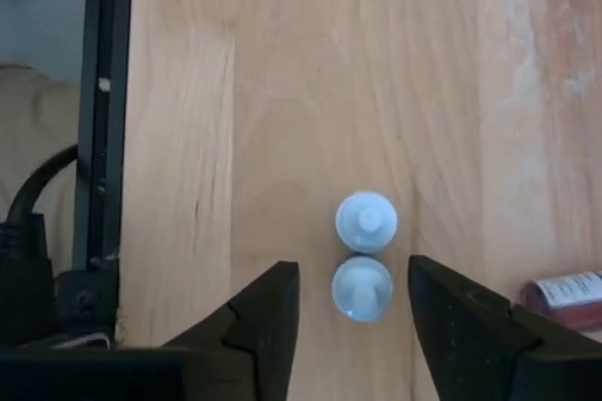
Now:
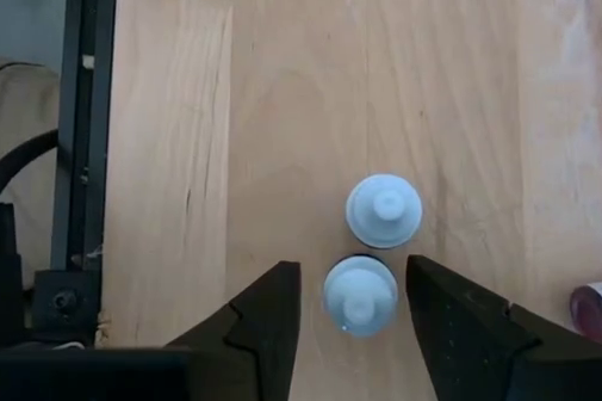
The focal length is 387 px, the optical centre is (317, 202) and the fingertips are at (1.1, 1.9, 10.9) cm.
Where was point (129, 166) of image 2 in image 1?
[143, 179]
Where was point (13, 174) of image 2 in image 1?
[42, 187]
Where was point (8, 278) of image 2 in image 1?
[43, 280]
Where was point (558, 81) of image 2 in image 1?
[511, 111]
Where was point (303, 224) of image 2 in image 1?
[298, 231]
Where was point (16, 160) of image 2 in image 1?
[44, 174]
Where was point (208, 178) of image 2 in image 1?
[214, 191]
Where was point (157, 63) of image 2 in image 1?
[168, 88]
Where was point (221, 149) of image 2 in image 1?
[225, 166]
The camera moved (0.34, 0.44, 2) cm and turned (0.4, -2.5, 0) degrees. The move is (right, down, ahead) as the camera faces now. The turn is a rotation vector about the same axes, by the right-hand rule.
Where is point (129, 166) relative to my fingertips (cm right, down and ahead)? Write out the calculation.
Same point in image 1: (143, 179)
Lens distortion: small
Corrected for the turn = (143, 179) rotated by (-0.4, 2.5, 0) degrees = (163, 182)
Disparity in x = 163 - 129 = 34 px
Pixels from centre = 163 - 317 = -154 px
Depth = (focal length * move right - pixels from centre * move ahead) / disparity = (387 * 0.34 - (-154) * 2) / 34 = (131.58 - (-308)) / 34 = 439.58 / 34 = 12.9 cm
Right of the camera = (x - centre x) * depth / focal length = (129 - 317) * 12.9 / 387 = -6.3 cm
Down from the camera = (y - centre y) * depth / focal length = (166 - 202) * 12.9 / 387 = -1.2 cm
Offset = (right, down, depth) - fingertips = (-6.3, -1.2, 12.9) - (1.1, 1.9, 10.9) = (-7.4, -3.1, 2.0) cm
If I closed now, would that point be between the fingertips? no
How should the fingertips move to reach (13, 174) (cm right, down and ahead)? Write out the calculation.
Same point in image 1: (42, 187)
Lens distortion: small
Corrected for the turn = (42, 187) rotated by (-0.4, 2.5, 0) degrees = (67, 190)
Disparity in x = 67 - 13 = 54 px
Pixels from centre = 67 - 317 = -250 px
Depth = (focal length * move right - pixels from centre * move ahead) / disparity = (387 * 0.34 - (-250) * 2) / 54 = (131.58 - (-500)) / 54 = 631.58 / 54 = 11.7 cm
Right of the camera = (x - centre x) * depth / focal length = (13 - 317) * 11.7 / 387 = -9.2 cm
Down from the camera = (y - centre y) * depth / focal length = (174 - 202) * 11.7 / 387 = -0.8 cm
Offset = (right, down, depth) - fingertips = (-9.2, -0.8, 11.7) - (1.1, 1.9, 10.9) = (-10.3, -2.7, 0.8) cm
If I closed now, would that point be between the fingertips? no
